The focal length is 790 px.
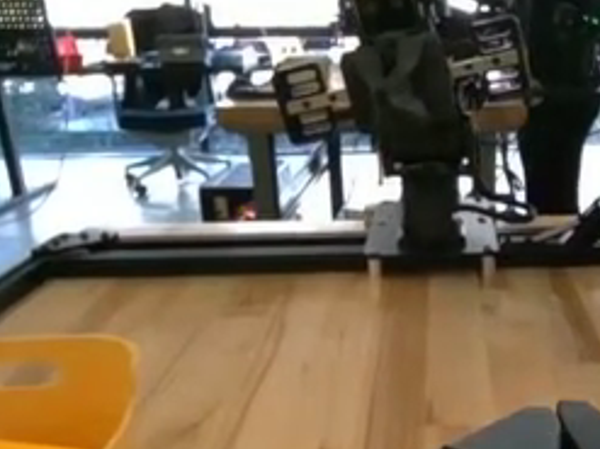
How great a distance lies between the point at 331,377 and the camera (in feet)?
1.769

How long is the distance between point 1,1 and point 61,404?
419.1 cm

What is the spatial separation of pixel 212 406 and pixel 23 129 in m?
4.353

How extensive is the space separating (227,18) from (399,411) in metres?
4.057

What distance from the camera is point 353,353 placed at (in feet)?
1.890

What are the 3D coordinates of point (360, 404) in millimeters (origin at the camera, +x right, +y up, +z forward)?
(39, -115, 499)

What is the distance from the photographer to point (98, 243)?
0.837 metres

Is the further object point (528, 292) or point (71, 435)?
point (528, 292)

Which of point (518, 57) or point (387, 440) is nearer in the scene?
point (387, 440)

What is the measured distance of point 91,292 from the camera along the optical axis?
0.752m

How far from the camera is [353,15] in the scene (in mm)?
597

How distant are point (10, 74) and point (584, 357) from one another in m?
4.184

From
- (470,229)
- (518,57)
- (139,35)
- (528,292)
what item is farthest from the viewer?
(139,35)

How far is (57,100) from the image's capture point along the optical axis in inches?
179.04

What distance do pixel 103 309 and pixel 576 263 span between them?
0.425 metres

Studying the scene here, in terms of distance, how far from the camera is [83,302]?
0.731m

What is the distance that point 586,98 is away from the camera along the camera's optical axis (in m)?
2.061

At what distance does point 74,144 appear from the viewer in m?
4.563

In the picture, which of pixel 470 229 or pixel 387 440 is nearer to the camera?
pixel 387 440

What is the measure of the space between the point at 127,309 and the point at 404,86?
12.29 inches

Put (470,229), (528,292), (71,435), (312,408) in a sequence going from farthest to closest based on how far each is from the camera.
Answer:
(470,229), (528,292), (312,408), (71,435)

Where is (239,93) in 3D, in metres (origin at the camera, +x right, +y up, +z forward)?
(-0.140, 0.329, 2.126)

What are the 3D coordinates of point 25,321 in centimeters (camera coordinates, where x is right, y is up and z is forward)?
(-21.6, -8.1, 69.4)
